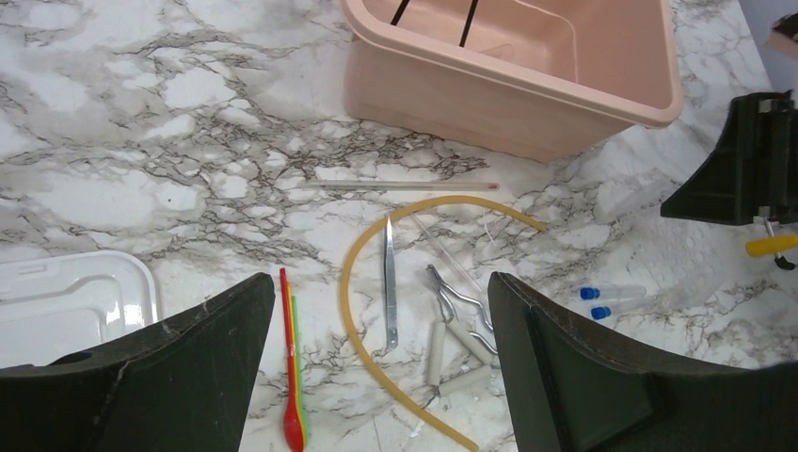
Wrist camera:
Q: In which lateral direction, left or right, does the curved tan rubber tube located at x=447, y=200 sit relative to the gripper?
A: right
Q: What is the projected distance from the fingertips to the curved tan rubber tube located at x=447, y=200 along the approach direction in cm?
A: 20.4
